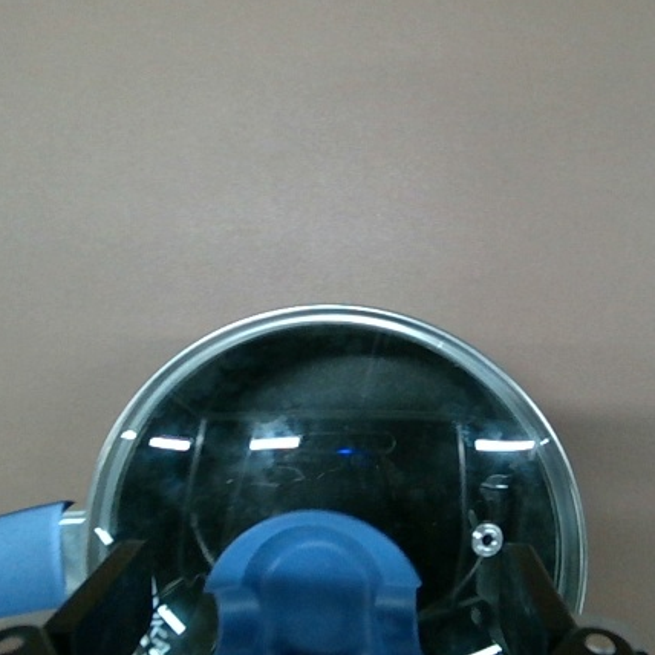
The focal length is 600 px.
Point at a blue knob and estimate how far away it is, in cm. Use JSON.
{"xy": [311, 600], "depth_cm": 15.9}
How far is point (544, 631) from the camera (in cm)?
11.3
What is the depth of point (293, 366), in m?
0.212
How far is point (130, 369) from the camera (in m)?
0.288
